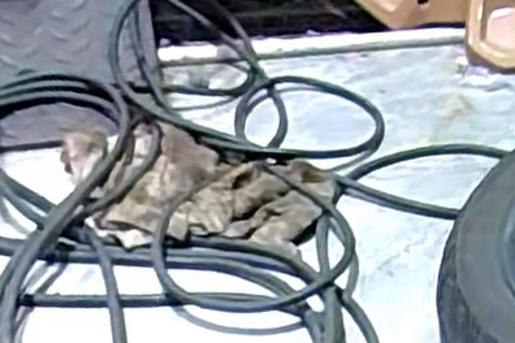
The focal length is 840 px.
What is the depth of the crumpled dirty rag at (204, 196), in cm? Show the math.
Opposite edges: (71, 181), (336, 186)
True size ≈ 26.8 cm
Apparent size = √((336 - 71)² + (186 - 181)²) = 265 px
Distance from the camera = focal length · true size / apparent size = 840 · 26.8 / 265 = 85.0 cm
